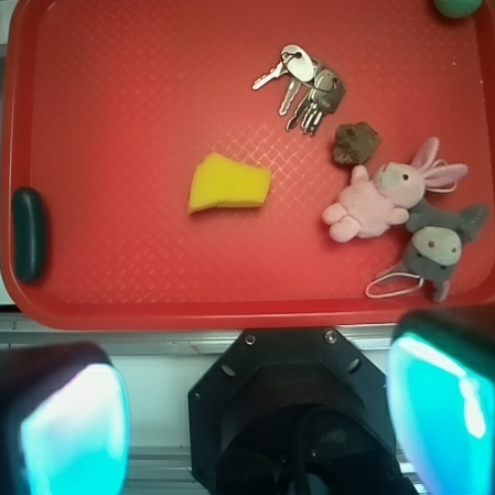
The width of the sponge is 3.6 cm.
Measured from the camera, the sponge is 26.6 cm away.
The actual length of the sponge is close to 5.7 cm.
